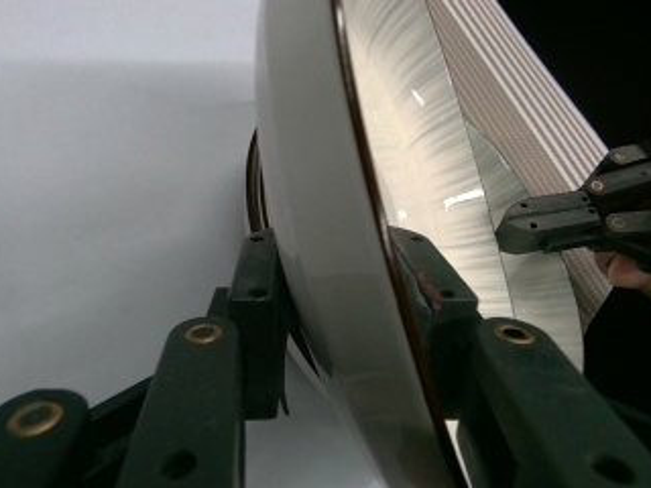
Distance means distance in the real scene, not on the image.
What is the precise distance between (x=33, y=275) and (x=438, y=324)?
11.8cm

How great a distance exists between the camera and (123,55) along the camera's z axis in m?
0.182

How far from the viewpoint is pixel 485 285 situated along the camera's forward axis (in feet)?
0.733

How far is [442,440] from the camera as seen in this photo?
0.066 m

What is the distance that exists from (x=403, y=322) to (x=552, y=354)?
0.024m

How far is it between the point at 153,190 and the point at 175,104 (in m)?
0.047

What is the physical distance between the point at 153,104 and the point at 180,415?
0.160 meters

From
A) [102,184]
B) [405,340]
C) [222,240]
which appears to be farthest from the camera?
[222,240]

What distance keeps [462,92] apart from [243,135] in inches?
8.98

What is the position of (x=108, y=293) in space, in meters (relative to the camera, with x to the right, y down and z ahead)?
(-0.070, 0.016, 0.137)

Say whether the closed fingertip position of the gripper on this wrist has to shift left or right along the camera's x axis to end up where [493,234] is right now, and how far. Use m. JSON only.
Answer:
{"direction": "right", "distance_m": 0.084}

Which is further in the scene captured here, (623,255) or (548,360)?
(623,255)

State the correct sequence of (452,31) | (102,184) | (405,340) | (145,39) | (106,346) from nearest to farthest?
(405,340), (106,346), (102,184), (145,39), (452,31)

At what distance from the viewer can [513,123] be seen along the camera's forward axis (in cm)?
39.8

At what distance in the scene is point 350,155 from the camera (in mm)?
66

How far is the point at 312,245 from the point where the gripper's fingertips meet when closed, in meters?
0.045

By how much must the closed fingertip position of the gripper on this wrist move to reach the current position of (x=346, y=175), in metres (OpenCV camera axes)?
(0.003, -0.018, -0.048)

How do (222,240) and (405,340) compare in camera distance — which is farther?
(222,240)

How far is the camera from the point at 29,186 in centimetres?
13.7

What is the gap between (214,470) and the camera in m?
0.046

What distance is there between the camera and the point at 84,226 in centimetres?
14.2

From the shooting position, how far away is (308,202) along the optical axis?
0.069 metres

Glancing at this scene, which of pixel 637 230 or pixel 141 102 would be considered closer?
pixel 141 102

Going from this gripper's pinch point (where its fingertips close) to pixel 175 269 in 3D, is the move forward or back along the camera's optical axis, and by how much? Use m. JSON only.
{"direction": "forward", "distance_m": 0.041}

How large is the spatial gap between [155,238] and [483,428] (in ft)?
0.407

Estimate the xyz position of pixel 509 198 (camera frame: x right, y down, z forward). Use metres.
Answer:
(0.101, -0.025, 0.253)

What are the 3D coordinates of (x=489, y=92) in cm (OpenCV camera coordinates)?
(14.1, -13.2, 39.5)
